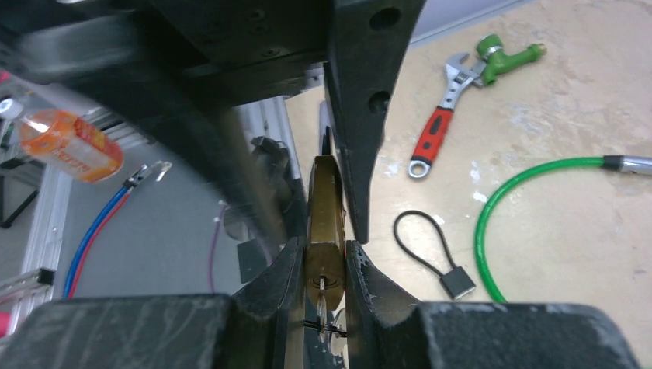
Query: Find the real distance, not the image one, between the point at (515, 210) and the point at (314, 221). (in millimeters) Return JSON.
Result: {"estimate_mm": 421}
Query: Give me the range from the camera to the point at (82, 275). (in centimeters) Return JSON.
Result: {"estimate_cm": 61.4}
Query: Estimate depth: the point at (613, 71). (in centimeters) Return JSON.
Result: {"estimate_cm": 50.1}
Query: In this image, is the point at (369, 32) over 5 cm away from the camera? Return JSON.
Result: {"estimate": true}
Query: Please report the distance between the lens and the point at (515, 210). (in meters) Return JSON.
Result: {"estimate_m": 0.453}
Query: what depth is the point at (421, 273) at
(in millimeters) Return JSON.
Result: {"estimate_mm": 452}
